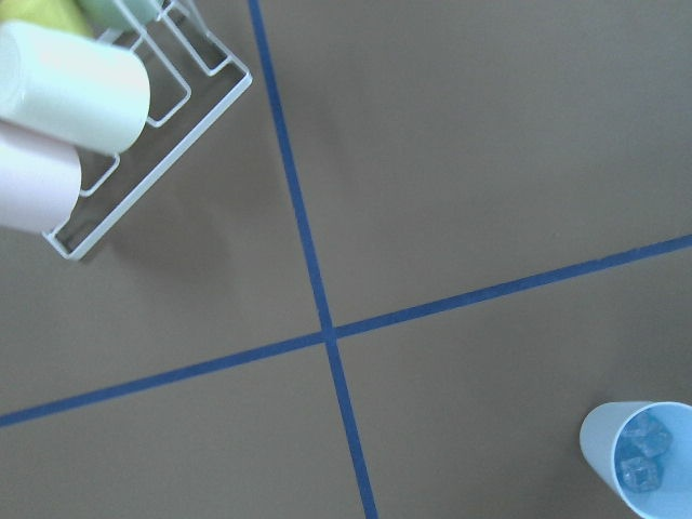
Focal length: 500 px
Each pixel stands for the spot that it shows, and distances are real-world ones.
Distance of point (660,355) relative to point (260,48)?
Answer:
That's roughly 437 millimetres.
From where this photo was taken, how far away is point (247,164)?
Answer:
About 451 millimetres from the camera.
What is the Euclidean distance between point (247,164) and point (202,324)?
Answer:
It comes to 147 millimetres.
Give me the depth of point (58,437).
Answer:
About 430 millimetres.
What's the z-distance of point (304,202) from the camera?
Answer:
It's about 444 millimetres away.
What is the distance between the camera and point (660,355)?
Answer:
Roughly 407 millimetres.
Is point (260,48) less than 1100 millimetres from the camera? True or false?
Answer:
true
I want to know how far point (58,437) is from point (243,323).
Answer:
Close to 186 millimetres.
